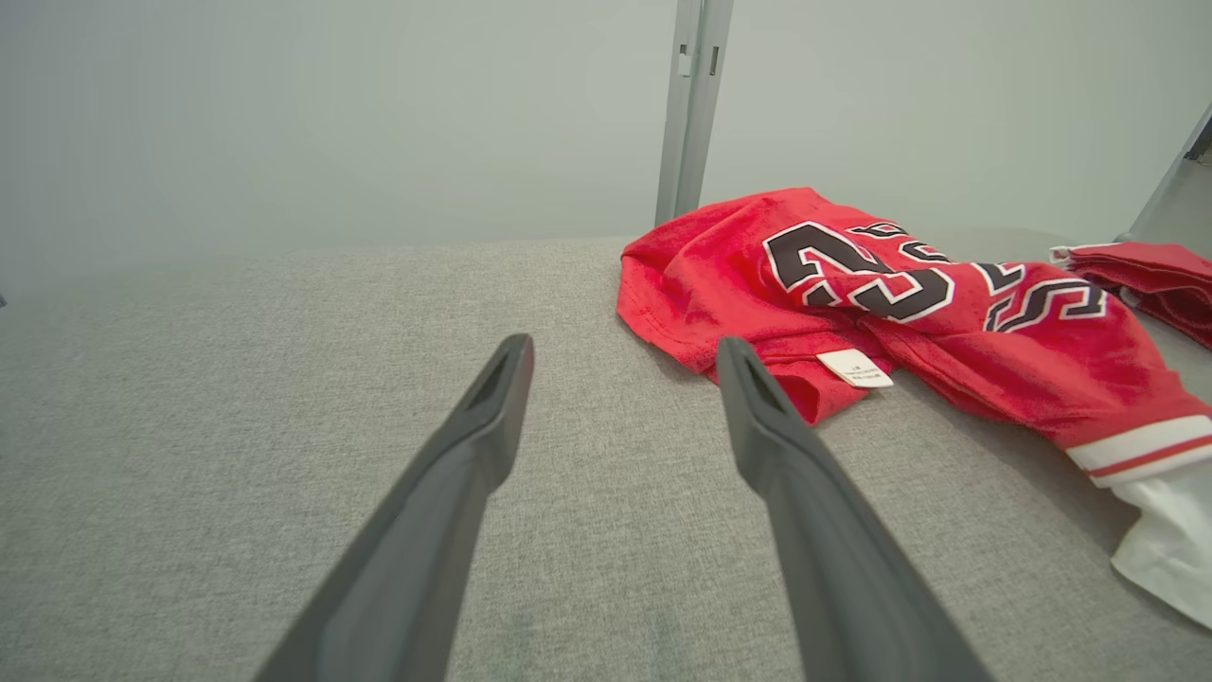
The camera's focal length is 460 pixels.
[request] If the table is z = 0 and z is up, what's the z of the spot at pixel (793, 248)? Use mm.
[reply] 41
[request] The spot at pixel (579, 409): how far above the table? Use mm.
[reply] 0
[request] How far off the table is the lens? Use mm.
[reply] 174
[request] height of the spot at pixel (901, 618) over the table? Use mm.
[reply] 115
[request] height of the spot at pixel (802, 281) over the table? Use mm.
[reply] 32
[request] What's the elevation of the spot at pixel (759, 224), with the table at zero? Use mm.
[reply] 43
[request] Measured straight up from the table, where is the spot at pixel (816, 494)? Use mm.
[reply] 111
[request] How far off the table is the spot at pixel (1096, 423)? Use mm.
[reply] 39
